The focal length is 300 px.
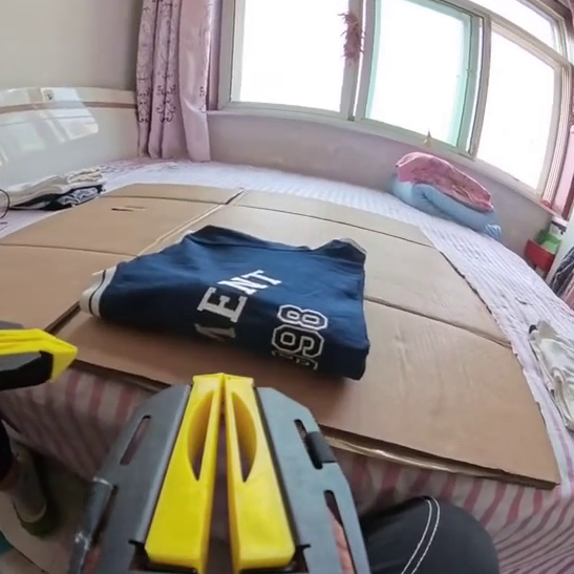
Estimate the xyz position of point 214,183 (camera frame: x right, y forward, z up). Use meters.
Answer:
(-0.393, 1.717, 0.625)

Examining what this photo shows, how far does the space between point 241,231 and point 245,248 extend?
12.01 inches

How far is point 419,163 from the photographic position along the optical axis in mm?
2242

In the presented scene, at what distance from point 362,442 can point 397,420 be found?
6.4 cm

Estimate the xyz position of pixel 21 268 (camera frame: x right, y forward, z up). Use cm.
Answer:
(-64.0, 55.6, 10.2)

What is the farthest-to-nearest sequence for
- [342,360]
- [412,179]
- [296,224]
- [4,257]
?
1. [412,179]
2. [296,224]
3. [4,257]
4. [342,360]

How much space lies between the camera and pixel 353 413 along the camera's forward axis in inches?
13.37

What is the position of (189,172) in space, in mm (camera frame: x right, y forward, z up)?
(-650, 2060, 856)

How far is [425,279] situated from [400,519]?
64.3cm

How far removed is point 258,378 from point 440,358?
32.9 centimetres

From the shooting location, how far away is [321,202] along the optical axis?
1.45m

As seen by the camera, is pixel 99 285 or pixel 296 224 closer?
pixel 99 285

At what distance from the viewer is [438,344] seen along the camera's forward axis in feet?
1.71

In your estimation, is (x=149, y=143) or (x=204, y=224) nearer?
(x=204, y=224)

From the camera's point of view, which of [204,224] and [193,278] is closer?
[193,278]

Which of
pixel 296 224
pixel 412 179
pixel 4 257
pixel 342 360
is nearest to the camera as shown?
pixel 342 360

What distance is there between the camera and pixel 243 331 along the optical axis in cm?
36.8

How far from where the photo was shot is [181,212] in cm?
101.5

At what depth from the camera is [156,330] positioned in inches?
16.33

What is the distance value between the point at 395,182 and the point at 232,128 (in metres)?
1.54

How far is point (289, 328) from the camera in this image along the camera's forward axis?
359 millimetres

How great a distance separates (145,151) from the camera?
2.77 m

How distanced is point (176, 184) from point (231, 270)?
1260 mm
